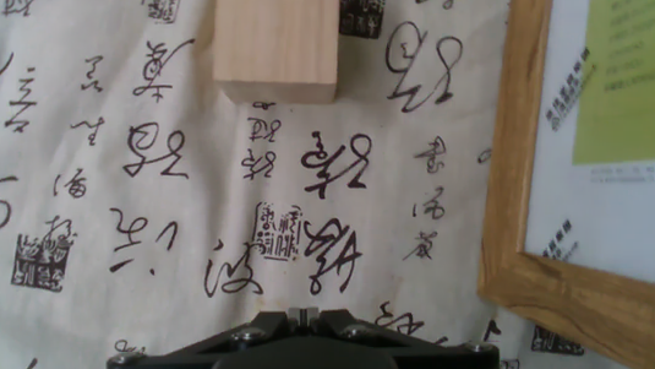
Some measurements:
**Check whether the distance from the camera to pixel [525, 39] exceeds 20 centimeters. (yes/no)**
Yes

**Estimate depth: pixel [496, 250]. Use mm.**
306 millimeters

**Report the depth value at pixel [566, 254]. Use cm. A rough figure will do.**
26 centimeters

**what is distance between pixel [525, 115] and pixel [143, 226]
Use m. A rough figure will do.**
0.22 meters

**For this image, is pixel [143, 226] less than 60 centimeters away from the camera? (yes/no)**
Yes

